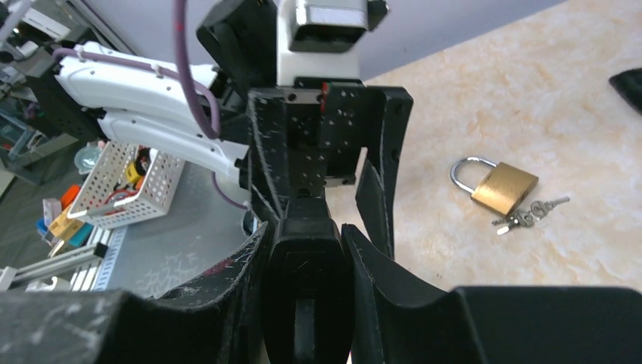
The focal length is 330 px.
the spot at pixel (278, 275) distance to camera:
9.9 centimetres
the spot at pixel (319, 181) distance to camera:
22.5 centimetres
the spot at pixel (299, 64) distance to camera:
21.4 centimetres
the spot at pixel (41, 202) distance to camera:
282.8 centimetres
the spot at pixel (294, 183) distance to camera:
22.4 centimetres
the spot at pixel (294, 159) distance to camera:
22.2 centimetres
